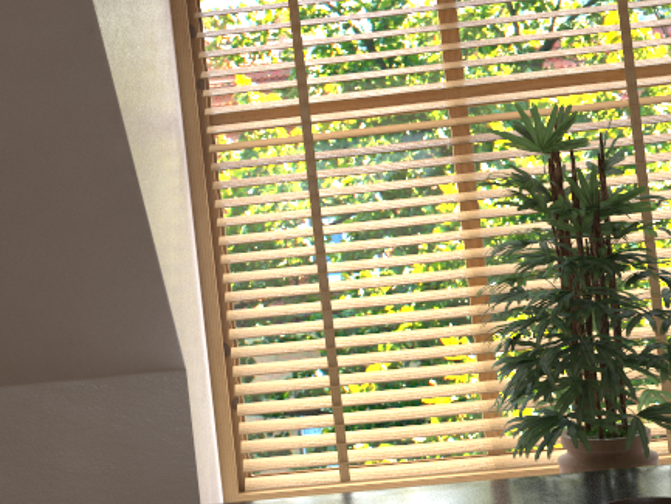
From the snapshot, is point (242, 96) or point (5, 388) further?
point (242, 96)

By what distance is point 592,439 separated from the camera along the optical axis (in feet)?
10.5

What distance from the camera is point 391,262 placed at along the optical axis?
141 inches

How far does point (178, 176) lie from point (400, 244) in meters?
0.62

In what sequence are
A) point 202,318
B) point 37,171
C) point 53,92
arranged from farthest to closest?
point 202,318
point 37,171
point 53,92

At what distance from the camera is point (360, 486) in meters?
3.66

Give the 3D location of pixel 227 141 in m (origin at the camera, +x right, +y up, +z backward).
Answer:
(-0.29, 0.30, -3.68)

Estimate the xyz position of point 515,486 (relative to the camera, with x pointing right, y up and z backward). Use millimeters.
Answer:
(298, -391, -2388)

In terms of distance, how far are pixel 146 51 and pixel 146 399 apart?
77cm

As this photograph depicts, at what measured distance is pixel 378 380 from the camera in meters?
3.59

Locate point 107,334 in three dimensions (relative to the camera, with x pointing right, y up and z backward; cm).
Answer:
(-48, -17, -289)

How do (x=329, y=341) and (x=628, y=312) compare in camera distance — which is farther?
(x=329, y=341)

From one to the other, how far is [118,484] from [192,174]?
0.92 m

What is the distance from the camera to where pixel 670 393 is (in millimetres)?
3332

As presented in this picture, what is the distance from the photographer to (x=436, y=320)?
3713 mm

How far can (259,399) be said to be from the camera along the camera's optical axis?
3714 millimetres

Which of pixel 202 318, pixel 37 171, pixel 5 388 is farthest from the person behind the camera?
pixel 202 318

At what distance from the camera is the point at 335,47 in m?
3.67

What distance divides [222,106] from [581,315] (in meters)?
1.09

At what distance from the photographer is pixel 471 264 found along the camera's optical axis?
3.70 meters

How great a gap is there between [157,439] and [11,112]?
38.6 inches

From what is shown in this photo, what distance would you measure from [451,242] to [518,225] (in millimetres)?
190
